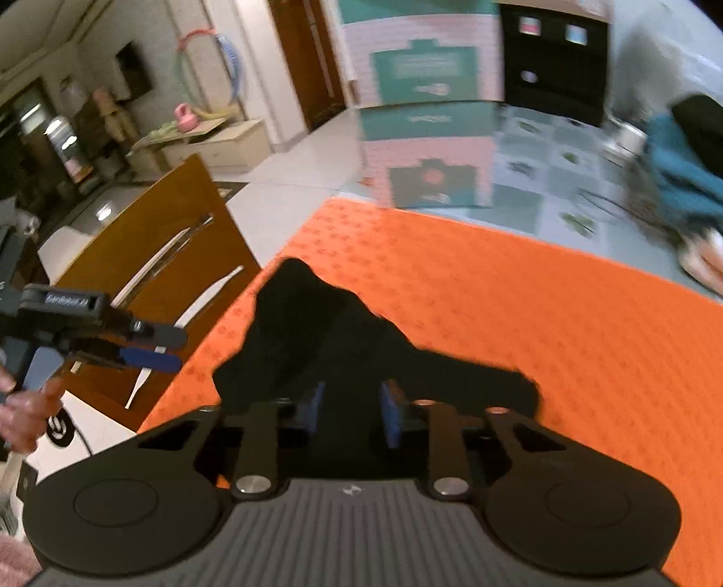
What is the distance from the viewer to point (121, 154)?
325.7 centimetres

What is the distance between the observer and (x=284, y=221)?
189.0 centimetres

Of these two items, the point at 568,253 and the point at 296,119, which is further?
the point at 296,119

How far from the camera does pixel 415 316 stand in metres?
0.332

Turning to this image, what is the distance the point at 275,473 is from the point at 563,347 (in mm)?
304

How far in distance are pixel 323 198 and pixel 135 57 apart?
9.593 ft

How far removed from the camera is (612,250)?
13.05 inches

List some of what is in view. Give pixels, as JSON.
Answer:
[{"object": "hula hoop", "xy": [206, 68]}]

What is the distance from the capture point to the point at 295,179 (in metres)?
2.184

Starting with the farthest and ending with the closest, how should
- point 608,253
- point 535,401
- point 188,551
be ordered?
1. point 608,253
2. point 535,401
3. point 188,551

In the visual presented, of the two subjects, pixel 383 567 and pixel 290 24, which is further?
pixel 290 24

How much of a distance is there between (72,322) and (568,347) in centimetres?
41.1

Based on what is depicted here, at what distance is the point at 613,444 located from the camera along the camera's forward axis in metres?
0.204

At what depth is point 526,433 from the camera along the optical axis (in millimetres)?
75

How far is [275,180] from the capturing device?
2.254 meters

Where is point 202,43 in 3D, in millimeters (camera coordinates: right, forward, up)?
(-1241, 1936, 2182)

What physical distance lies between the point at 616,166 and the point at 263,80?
251.1cm

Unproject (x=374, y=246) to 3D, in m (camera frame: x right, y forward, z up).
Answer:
(0.027, 0.408, 0.074)
